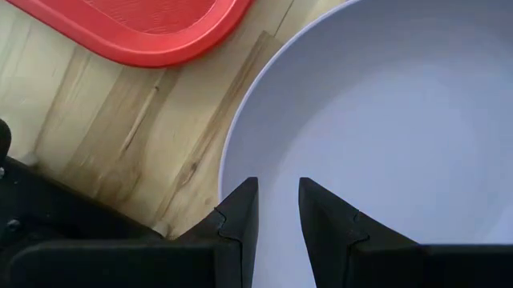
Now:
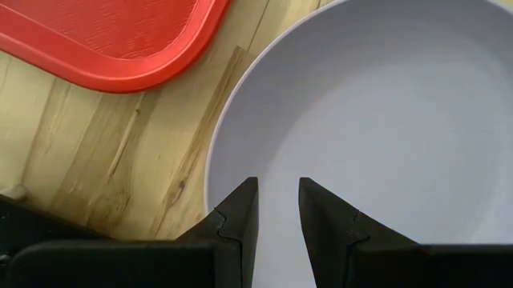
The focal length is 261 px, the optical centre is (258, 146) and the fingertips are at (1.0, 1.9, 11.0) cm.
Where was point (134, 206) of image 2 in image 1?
[143, 185]
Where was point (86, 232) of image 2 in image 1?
[94, 204]
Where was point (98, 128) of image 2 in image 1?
[115, 101]
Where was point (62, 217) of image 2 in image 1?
[72, 187]
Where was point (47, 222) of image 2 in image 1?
[58, 190]
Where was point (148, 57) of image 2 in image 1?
[173, 33]
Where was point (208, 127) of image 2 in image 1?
[226, 111]
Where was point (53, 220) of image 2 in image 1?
[63, 189]
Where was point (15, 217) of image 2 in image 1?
[26, 183]
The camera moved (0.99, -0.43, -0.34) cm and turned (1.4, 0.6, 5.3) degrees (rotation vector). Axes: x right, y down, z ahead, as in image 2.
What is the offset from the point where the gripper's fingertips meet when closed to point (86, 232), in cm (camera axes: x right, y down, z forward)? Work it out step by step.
In image 1: (94, 204)
Lens distortion: small, but there's too little parallax to triangulate reliably
Depth ≈ 18.5 cm
Right of the camera ≈ -12.4 cm
Down from the camera ≈ 6.2 cm
Offset = (right, down, depth) − fingertips = (-12.4, 6.2, 18.5) − (1.0, 1.9, 11.0) = (-13.4, 4.3, 7.5) cm
Between the fingers? no
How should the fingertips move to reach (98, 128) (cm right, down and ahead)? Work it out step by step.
In image 1: (115, 101)
Lens distortion: small
Without the rotation = (115, 101) rotated by (-1.4, -0.6, -5.3) degrees = (109, 121)
Shift in x = 109 − 98 = 11 px
Pixels from centre = 109 − 258 = -149 px
Depth = (focal length × move right − pixels from centre × move ahead) / shift = (261 × 0.99 − (-149) × (-0.34)) / 11 = (258.39 − 50.66) / 11 = 207.73 / 11 = 18.9 cm
Right of the camera ≈ -11.8 cm
Down from the camera ≈ -1.3 cm
Offset = (right, down, depth) − fingertips = (-11.8, -1.3, 18.9) − (1.0, 1.9, 11.0) = (-12.8, -3.2, 7.9) cm
Between the fingers? no
